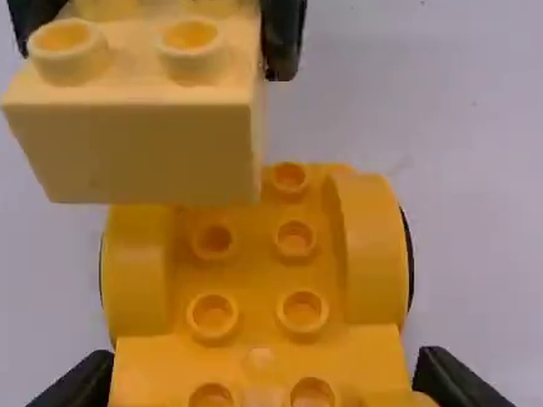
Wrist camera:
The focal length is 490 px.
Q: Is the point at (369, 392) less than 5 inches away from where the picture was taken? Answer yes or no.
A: yes
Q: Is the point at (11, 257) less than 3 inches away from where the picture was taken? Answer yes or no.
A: no
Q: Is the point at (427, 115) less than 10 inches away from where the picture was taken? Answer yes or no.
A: yes
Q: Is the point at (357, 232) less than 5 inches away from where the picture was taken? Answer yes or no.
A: yes
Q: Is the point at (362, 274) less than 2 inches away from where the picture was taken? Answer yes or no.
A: no
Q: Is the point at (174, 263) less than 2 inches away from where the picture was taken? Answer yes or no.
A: no
